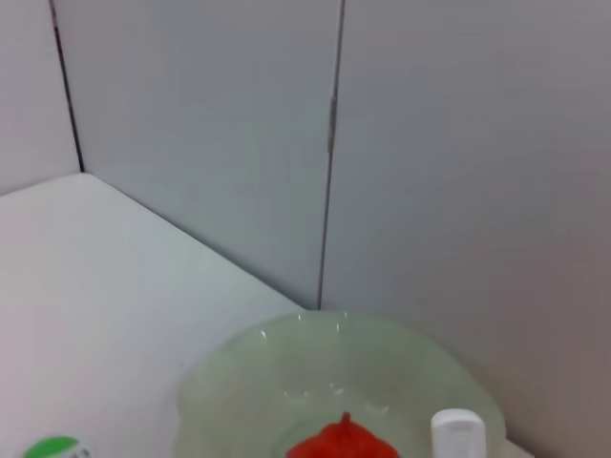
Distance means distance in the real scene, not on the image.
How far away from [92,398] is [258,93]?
0.918 ft

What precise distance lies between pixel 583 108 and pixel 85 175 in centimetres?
62.2

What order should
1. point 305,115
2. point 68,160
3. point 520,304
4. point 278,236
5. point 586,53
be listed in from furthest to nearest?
point 68,160 → point 278,236 → point 305,115 → point 520,304 → point 586,53

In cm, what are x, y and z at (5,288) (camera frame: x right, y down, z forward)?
(-29.4, 5.6, 56.1)

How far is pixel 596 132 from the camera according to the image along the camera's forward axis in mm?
321

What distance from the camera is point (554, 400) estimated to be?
0.408 m

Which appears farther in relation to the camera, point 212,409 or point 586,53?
point 212,409

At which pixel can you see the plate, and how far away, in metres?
(286, 363), 0.453 metres

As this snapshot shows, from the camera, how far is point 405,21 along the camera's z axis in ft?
1.220

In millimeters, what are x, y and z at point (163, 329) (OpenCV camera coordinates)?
(-133, 90, 522)

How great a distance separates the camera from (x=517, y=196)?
0.367 m

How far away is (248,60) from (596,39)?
27.2 cm

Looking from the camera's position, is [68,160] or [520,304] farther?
[68,160]

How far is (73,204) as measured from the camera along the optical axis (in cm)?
69.7

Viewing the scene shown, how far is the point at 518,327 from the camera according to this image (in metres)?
0.405

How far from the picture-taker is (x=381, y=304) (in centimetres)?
48.8

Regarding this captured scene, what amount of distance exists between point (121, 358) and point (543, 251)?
0.345 meters

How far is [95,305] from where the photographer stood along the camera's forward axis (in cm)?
54.6
